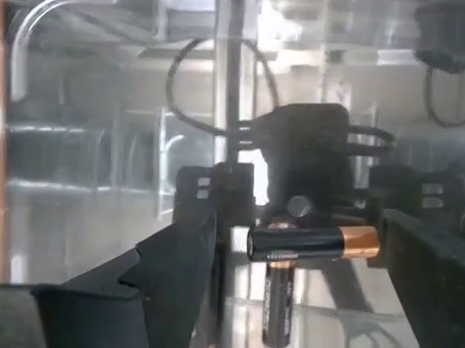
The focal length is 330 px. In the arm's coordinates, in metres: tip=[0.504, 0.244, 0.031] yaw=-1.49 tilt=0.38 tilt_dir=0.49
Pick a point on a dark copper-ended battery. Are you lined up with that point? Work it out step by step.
Dark copper-ended battery: at (344, 242)
Where the gripper would land: (301, 219)
Offset right in the picture: about 0.015 m
Offset up in the picture: about -0.004 m
Picture right, in the arm's axes = (cos(yaw), sin(yaw)) = (cos(-1.49), sin(-1.49)) = (0.081, -0.997)
Picture up, in the arm's axes = (-sin(yaw), cos(yaw)) = (0.997, 0.081)
Move = offset right * picture right + offset up * picture up = 0.015 * (0.081, -0.997) + (-0.004) * (0.997, 0.081) = (-0.003, -0.015) m
New position = tip + move = (0.504, 0.244) + (-0.003, -0.015) = (0.501, 0.229) m
Length of the move = sqrt((-0.003)^2 + (-0.015)^2) = 0.015 m
Lined up (within 0.02 m)? 0.015 < 0.02, so yes
